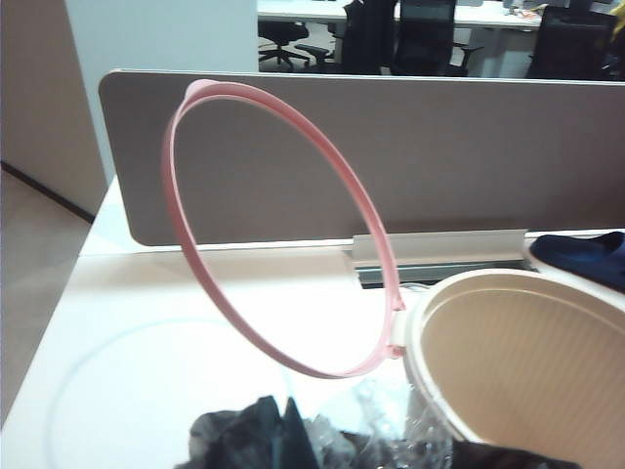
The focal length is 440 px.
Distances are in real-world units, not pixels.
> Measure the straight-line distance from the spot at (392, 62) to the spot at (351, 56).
0.44 m
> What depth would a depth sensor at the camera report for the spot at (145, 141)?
0.73 m
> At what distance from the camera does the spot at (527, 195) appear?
0.93 m
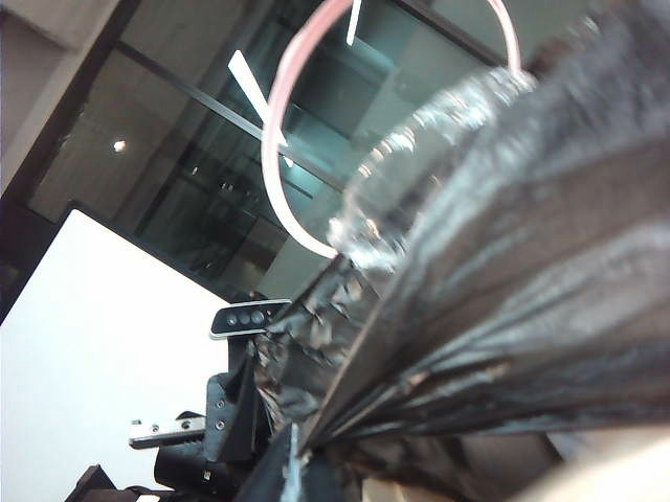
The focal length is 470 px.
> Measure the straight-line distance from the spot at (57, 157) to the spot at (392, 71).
2.01 m
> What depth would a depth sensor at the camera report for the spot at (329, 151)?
3.01 m
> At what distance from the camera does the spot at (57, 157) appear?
2.75 m
